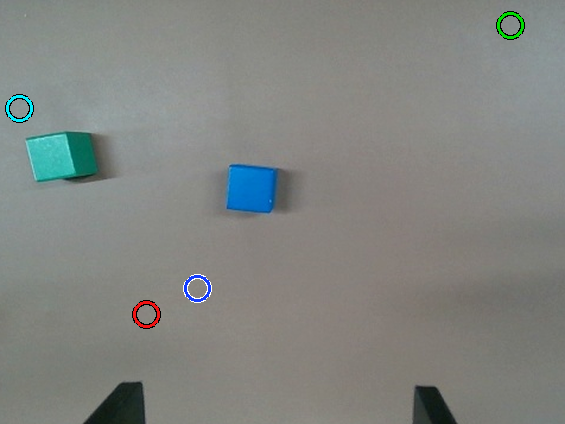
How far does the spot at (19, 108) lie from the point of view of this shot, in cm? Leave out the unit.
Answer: 57.3
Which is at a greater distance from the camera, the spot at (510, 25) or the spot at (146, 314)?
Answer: spot at (146, 314)
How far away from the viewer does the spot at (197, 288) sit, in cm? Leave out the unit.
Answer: 58.1
